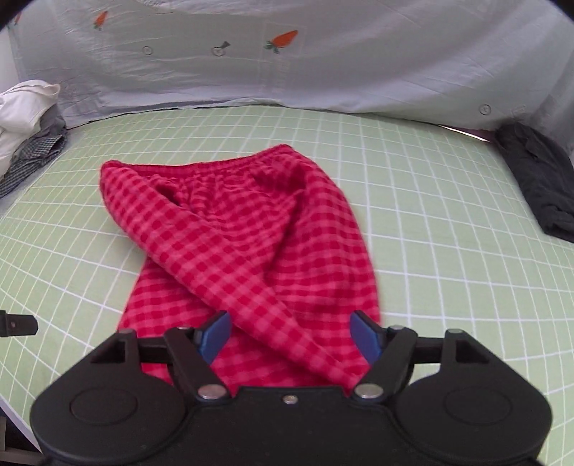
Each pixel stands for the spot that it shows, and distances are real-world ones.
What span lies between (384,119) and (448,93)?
0.491ft

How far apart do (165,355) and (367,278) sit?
0.19 m

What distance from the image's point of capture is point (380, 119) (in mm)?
471

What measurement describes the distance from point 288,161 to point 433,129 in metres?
0.38

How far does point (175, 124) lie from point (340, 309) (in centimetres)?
48.0

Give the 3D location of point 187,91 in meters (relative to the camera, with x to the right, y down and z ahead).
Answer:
(-0.247, -0.368, 0.510)

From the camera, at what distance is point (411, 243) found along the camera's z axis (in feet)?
0.91

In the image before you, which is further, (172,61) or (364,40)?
(172,61)

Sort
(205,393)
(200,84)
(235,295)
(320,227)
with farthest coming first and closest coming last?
1. (200,84)
2. (320,227)
3. (235,295)
4. (205,393)

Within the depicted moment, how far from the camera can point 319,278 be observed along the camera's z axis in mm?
222

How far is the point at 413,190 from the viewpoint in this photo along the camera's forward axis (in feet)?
1.09

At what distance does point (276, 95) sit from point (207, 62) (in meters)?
0.17

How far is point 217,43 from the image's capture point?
0.40 m

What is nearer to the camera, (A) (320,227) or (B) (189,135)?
(A) (320,227)

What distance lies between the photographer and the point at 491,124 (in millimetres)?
412

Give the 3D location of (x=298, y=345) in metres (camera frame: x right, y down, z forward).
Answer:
(0.003, 0.059, 0.153)

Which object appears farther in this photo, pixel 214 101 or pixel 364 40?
pixel 214 101

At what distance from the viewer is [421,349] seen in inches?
3.19

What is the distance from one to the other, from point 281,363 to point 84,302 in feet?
0.74

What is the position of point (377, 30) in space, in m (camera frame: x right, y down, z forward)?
(0.147, -0.380, 0.329)

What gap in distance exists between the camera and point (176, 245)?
0.598 ft

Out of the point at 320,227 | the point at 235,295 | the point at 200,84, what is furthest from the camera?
the point at 200,84

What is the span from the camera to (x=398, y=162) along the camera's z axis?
0.38 meters
